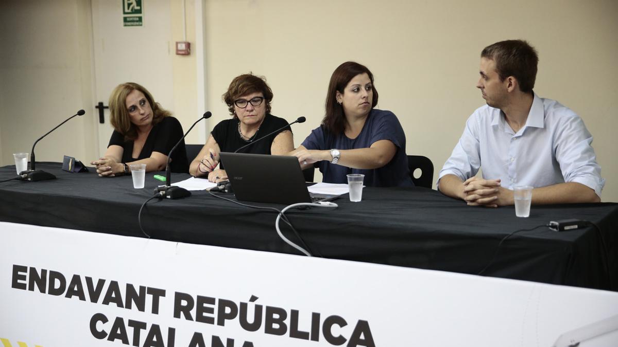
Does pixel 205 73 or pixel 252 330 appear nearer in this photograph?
pixel 252 330

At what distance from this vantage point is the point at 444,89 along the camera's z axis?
12.3 ft

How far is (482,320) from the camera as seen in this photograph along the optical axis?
1338 mm

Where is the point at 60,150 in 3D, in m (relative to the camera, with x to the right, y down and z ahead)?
(-2.35, -0.22, 5.20)

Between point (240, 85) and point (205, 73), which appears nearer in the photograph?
point (240, 85)

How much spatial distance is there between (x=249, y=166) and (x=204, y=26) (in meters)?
2.95

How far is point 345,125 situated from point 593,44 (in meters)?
1.80

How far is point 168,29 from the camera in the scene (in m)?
4.71

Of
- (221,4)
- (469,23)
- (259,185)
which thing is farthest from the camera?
(221,4)

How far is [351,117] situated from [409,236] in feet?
3.82

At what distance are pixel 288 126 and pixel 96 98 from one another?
3120 mm

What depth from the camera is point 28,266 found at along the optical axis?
1.89 metres

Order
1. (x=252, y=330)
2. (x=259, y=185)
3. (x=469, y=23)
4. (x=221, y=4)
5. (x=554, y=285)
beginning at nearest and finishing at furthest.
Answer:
(x=554, y=285) → (x=252, y=330) → (x=259, y=185) → (x=469, y=23) → (x=221, y=4)

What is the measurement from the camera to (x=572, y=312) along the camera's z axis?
1.24 m

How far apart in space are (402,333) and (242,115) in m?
1.66

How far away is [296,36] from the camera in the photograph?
420 centimetres

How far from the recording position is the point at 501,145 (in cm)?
222

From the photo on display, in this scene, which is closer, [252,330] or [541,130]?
[252,330]

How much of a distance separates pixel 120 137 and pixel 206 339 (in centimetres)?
176

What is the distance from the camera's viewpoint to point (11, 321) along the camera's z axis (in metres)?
1.92

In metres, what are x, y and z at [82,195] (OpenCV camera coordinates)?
(-0.87, 0.08, 2.12)

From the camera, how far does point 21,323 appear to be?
1.91 metres

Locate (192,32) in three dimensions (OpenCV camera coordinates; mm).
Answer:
(-962, -1168, 4543)
